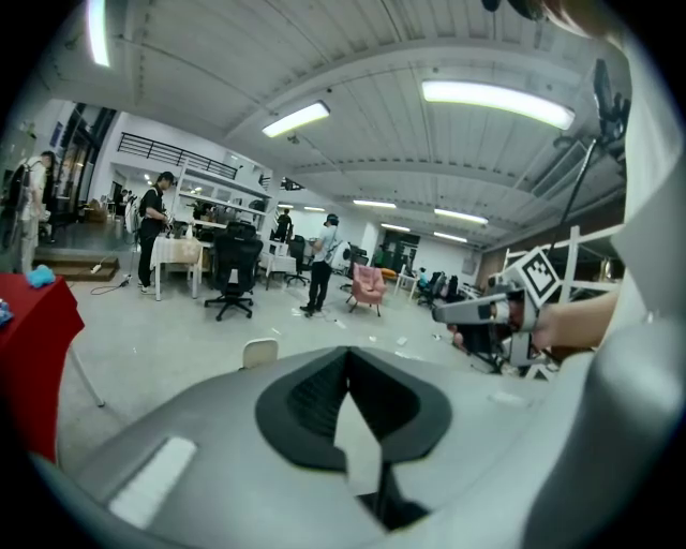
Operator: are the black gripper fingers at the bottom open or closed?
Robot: closed or nearly closed, tips together
Operator: Assess if the point at (297, 309) is at a larger distance from the camera than the point at (432, 302). Yes or no?
Robot: No.
Operator: Tell me the distance between the camera and the spot at (257, 352).
Robot: 2.3 ft.
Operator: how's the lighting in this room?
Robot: bright, from ceiling lights
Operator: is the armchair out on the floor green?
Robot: no, the armchair is pink.
Operator: What's the camera depth reading for the point at (295, 125)?
Robot: 5.3 ft.
